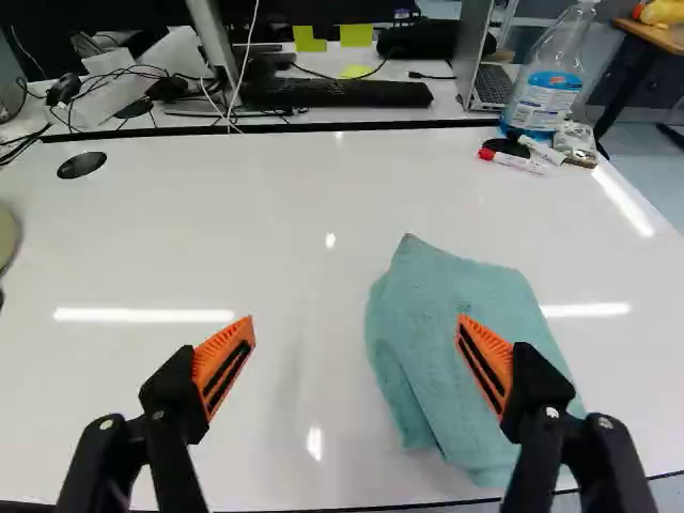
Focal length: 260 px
I'd like the distance from the camera to the surface at (311, 468). Answer in meters. Format: JSON
Answer: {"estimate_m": 0.211}
What's the depth of the surface at (100, 176) in this frame? Answer in meters. Format: JSON
Answer: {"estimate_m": 0.457}
The surface at (367, 250) is how far from the camera? Answer in meters. Format: JSON
Answer: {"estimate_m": 0.348}
